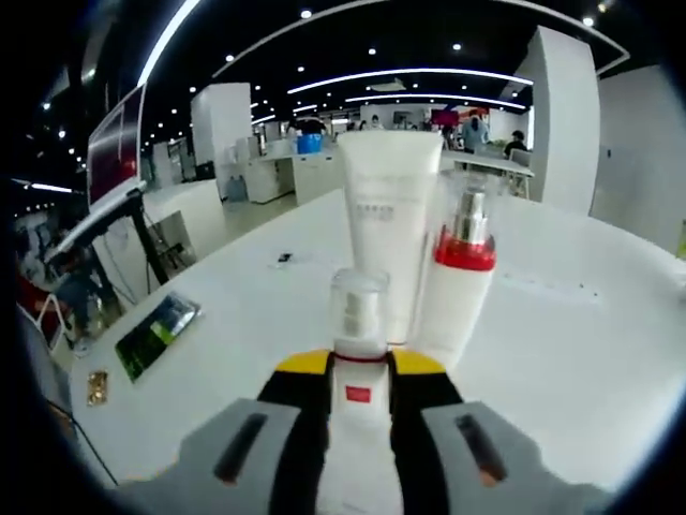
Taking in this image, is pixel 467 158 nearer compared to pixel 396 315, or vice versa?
pixel 396 315

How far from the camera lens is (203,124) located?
3.08 meters

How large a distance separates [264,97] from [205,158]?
90.01 inches

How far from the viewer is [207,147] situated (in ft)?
10.78

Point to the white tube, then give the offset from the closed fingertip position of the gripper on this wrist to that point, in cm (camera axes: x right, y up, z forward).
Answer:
(389, 241), offset (0.7, 6.1, 0.6)

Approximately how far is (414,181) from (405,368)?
0.310 feet

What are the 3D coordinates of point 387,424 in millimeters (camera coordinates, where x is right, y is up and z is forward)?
(23, -133, 135)

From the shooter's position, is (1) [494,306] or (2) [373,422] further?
(1) [494,306]

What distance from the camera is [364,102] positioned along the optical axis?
4.81m

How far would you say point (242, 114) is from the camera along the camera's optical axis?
11.447 ft

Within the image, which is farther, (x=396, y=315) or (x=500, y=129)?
(x=500, y=129)

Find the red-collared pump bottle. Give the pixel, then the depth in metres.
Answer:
[459,269], 0.114 metres

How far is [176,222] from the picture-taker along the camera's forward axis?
1434 mm

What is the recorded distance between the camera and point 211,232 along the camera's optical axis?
5.439 ft

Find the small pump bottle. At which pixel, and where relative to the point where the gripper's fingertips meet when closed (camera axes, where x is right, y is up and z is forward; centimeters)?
[357,354], offset (-1.2, 0.5, -2.5)

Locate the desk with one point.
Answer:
[579,354]

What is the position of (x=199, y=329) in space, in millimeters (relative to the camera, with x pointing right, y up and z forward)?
(-199, -98, 219)

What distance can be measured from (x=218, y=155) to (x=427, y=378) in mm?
4634

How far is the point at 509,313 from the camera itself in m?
0.22

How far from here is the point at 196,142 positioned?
130.97 inches
